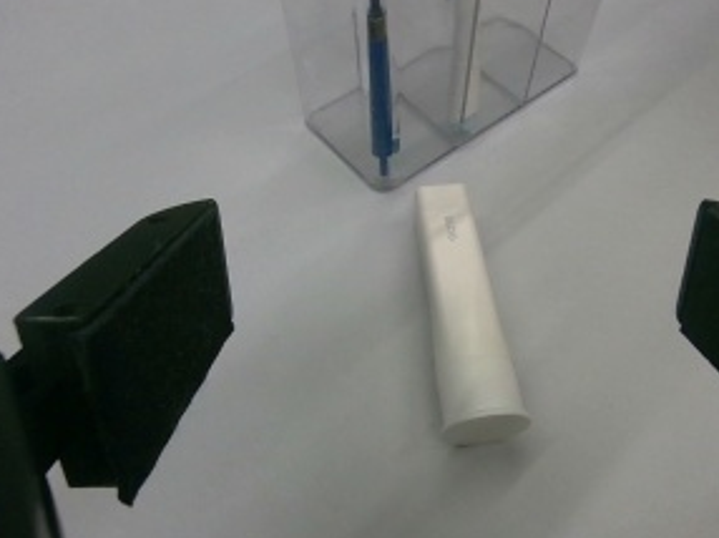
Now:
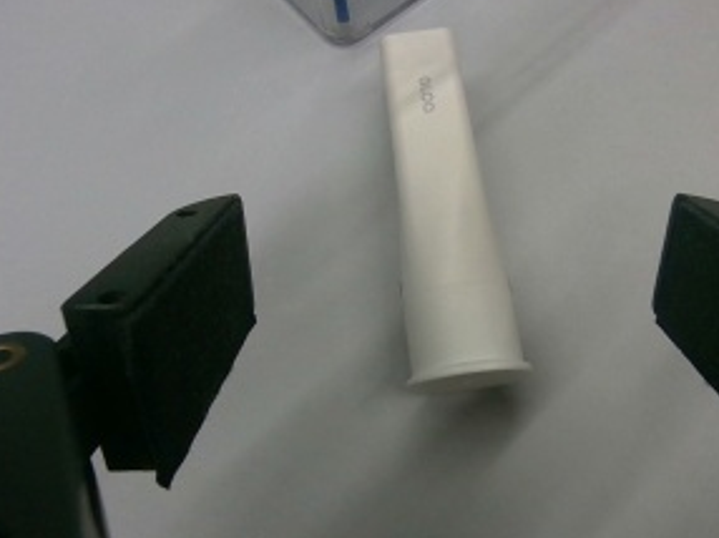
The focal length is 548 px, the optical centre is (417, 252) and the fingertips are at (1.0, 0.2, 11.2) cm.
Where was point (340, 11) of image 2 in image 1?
[383, 167]
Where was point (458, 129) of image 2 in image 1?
[475, 252]
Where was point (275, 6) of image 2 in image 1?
[331, 161]
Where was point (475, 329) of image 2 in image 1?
[492, 386]
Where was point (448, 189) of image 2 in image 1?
[469, 293]
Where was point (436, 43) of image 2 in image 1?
[456, 193]
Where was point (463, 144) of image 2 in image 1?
[479, 262]
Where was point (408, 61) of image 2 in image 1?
[437, 205]
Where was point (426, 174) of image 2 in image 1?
[453, 282]
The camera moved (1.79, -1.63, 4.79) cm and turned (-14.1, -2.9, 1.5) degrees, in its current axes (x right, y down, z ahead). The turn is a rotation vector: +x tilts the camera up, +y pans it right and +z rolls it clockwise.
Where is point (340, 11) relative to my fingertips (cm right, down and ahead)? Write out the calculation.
In image 1: (383, 167)
Lens distortion: small
Without the rotation = (383, 167) rotated by (14.1, 2.9, -1.5) degrees = (405, 21)
Disparity in x = 405 − 340 = 65 px
Pixels from centre = 405 − 417 = -12 px
Depth = (focal length × move right − pixels from centre × move ahead) ÷ disparity = (548 × 1.79 − (-12) × 4.79) ÷ 65 = (980.92 − (-57.48)) ÷ 65 = 1038.4 ÷ 65 = 16.0 cm
Right of the camera = (x − centre x) × depth ÷ focal length = (340 − 417) × 16.0 ÷ 548 = -2.2 cm
Down from the camera = (y − centre y) × depth ÷ focal length = (11 − 252) × 16.0 ÷ 548 = -7.0 cm
From the fingertips = (right, down, depth) − fingertips = (-2.2, -7.0, 16.0) − (1.0, 0.2, 11.2) = (-3.2, -7.2, 4.8) cm
Between the fingers? no
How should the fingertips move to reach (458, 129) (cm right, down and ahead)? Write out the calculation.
In image 1: (475, 252)
Lens distortion: small
Without the rotation = (475, 252) rotated by (14.1, 2.9, -1.5) degrees = (504, 112)
Disparity in x = 504 − 458 = 46 px
Pixels from centre = 504 − 417 = 87 px
Depth = (focal length × move right − pixels from centre × move ahead) ÷ disparity = (548 × 1.79 − 87 × 4.79) ÷ 46 = (980.92 − 416.73) ÷ 46 = 564.19 ÷ 46 = 12.3 cm
Right of the camera = (x − centre x) × depth ÷ focal length = (458 − 417) × 12.3 ÷ 548 = 0.9 cm
Down from the camera = (y − centre y) × depth ÷ focal length = (129 − 252) × 12.3 ÷ 548 = -2.8 cm
From the fingertips = (right, down, depth) − fingertips = (0.9, -2.8, 12.3) − (1.0, 0.2, 11.2) = (-0.1, -3.0, 1.1) cm
Between the fingers? no
